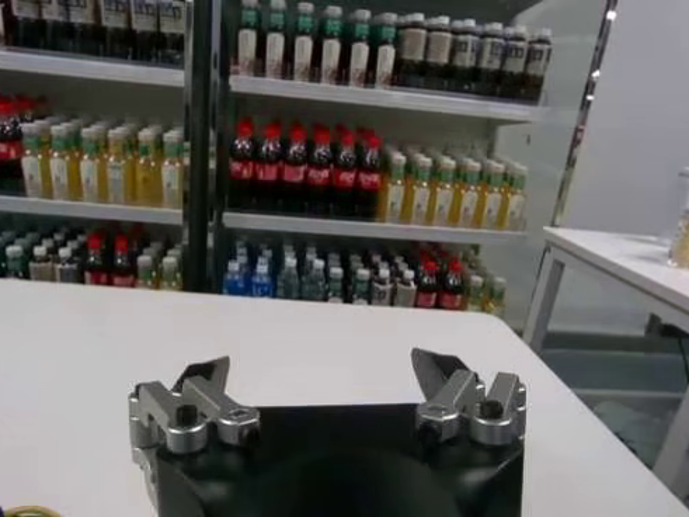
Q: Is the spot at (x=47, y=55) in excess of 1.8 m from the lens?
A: nope
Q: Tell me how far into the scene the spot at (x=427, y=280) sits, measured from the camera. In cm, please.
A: 139.6 cm
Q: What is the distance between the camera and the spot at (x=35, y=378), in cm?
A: 38.3 cm
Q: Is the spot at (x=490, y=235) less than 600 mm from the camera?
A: nope
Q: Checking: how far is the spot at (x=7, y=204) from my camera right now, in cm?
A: 116.4 cm
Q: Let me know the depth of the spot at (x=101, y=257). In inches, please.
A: 49.8 in
